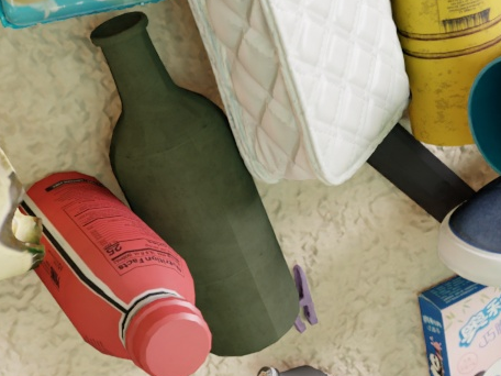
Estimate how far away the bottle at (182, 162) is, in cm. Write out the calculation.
Opposite edges: (112, 17), (264, 349)
Actual span ≈ 21.0 cm
Apparent span = √((264 - 112)² + (349 - 17)²) = 365 px
Focal length ≈ 1010 px
Distance from the camera = focal length · actual span / apparent span = 1010 · 21.0 / 365 = 58.1 cm
